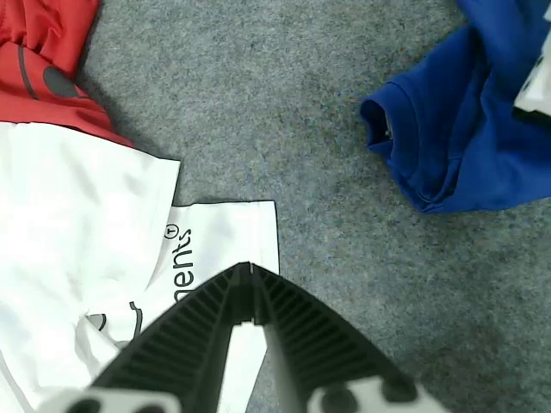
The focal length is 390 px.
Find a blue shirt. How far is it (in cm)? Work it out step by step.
Location: (456, 146)
Endpoints: (455, 32), (455, 211)
Size in pixels = 211 - 32 = 179 px
True size ≈ 11.4 cm
Depth = focal length × true size / size in pixels = 390 × 11.4 / 179 = 24.8 cm
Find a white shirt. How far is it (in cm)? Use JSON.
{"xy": [78, 233], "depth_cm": 25.9}
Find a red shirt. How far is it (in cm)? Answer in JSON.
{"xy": [43, 52], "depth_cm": 30.0}
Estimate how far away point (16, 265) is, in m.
0.258
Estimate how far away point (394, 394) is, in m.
0.075
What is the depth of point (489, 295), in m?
0.249
